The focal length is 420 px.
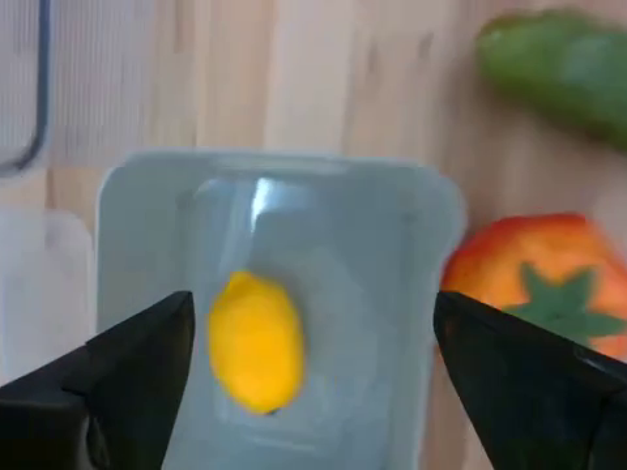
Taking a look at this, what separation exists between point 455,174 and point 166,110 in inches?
6.44

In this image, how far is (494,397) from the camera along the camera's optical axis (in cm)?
8.5

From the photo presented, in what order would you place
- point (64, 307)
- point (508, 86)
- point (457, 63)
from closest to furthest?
point (508, 86)
point (457, 63)
point (64, 307)

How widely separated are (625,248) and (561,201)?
0.131 ft

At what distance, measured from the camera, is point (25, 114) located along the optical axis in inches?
9.48

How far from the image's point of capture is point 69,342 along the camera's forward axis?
0.251 meters

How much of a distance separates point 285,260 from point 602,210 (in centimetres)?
16.6

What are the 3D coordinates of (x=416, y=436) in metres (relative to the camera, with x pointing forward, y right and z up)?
(0.186, 0.044, -0.088)

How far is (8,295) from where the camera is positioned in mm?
251

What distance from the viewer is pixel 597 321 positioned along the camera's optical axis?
17.2cm

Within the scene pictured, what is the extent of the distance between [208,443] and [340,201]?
6.45 inches

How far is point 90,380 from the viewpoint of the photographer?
0.060 m

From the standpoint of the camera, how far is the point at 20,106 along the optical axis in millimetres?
241

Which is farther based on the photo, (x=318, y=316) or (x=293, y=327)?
(x=318, y=316)

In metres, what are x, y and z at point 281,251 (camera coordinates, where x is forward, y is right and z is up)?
(0.238, -0.019, -0.009)

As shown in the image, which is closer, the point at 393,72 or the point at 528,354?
the point at 528,354

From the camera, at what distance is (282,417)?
0.803 ft

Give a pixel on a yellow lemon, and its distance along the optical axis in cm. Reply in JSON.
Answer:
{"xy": [255, 341], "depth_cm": 20.0}
